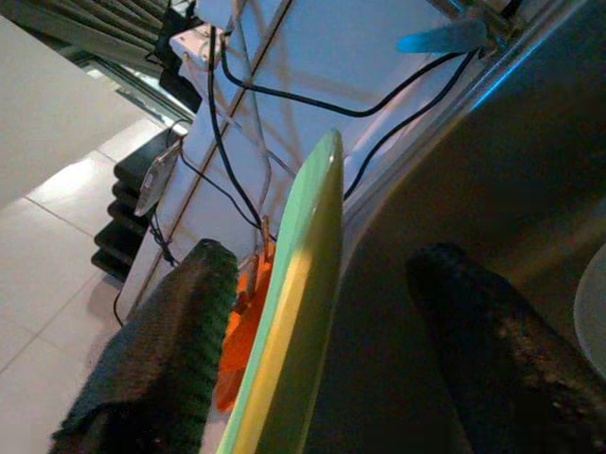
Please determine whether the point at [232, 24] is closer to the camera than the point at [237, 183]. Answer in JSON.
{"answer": true}

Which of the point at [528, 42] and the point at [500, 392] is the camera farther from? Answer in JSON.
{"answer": "point at [528, 42]"}

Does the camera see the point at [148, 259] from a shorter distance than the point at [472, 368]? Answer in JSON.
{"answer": false}

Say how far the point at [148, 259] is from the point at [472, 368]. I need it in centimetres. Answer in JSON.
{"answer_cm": 79}

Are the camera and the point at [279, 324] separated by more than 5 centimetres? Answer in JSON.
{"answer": true}

